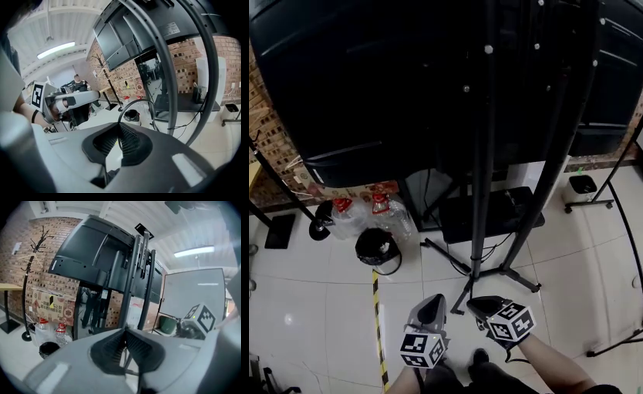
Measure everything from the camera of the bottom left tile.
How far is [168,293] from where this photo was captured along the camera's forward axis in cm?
104.6

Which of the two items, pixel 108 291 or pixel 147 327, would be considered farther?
pixel 147 327

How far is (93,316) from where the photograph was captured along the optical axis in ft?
2.131

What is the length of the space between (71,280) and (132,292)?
95.6 cm

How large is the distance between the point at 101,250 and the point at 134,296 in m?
0.435

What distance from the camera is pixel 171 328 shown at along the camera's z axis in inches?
63.76

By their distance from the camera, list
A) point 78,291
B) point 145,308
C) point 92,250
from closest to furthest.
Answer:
point 92,250 → point 145,308 → point 78,291

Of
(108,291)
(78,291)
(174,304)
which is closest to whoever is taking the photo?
(78,291)

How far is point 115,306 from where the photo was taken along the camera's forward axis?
119.1cm

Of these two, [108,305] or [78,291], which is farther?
[108,305]

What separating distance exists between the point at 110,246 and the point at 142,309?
21.77 inches

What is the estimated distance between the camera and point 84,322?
2.001ft

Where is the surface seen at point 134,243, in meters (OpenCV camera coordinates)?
(0.106, -0.412, 0.372)

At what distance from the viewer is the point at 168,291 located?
1048mm

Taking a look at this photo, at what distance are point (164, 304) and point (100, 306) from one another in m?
1.196

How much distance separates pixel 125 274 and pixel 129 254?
17.5 cm

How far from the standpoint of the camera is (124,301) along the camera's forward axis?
362mm

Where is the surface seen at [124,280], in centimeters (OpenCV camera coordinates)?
(2.7, -12.2, 43.9)

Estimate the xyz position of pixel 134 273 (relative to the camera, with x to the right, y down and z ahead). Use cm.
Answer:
(8.9, -15.1, 36.6)

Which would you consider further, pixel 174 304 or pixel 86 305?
pixel 174 304

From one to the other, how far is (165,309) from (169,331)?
1.416 metres

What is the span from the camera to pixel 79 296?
1.870 ft

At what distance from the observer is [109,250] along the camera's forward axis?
1.296ft
